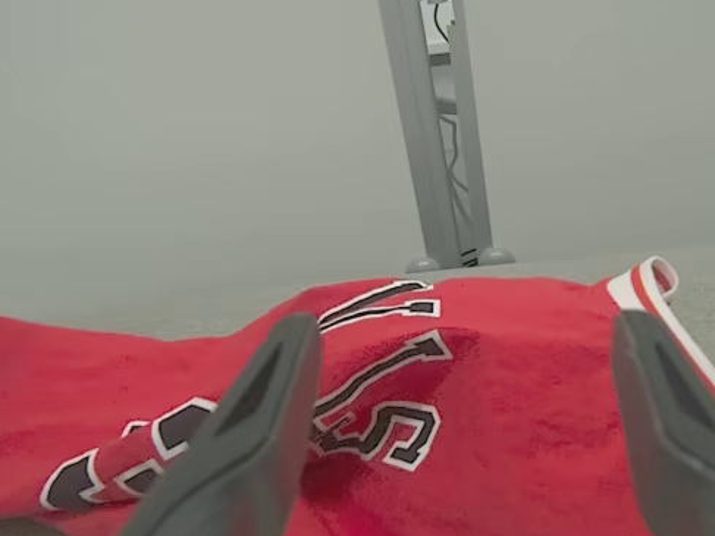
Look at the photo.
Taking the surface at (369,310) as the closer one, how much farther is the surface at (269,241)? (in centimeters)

Roughly 53.1 centimetres

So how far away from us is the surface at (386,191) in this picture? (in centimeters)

Roughly 71.7 centimetres

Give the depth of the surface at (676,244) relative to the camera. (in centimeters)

Roughly 67.7 centimetres

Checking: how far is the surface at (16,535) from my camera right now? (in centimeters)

Roughly 28.6 centimetres

